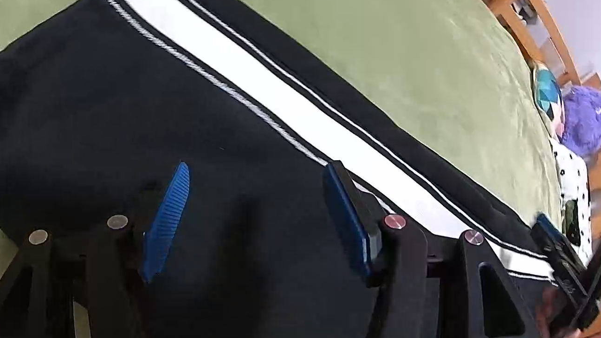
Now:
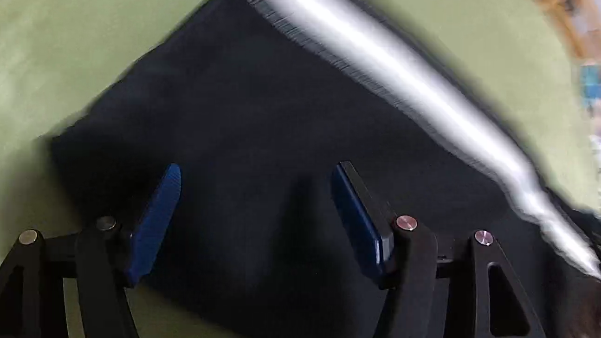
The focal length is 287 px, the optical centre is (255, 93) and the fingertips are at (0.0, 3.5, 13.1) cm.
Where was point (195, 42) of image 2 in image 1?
[52, 34]
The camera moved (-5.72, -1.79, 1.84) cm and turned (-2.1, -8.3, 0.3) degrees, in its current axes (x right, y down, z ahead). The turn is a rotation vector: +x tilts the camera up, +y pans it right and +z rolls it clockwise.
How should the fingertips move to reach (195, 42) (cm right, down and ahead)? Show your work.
Same point in image 1: (52, 34)
Lens distortion: too large to triangulate
Depth by eye: about 13.8 cm
Right of the camera = (x - centre x) * depth / focal length = (195 - 255) * 13.8 / 287 = -2.9 cm
Down from the camera = (y - centre y) * depth / focal length = (42 - 93) * 13.8 / 287 = -2.5 cm
Offset = (right, down, depth) - fingertips = (-2.9, -2.5, 13.8) - (0.0, 3.5, 13.1) = (-2.9, -6.0, 0.7) cm
Between the fingers? no
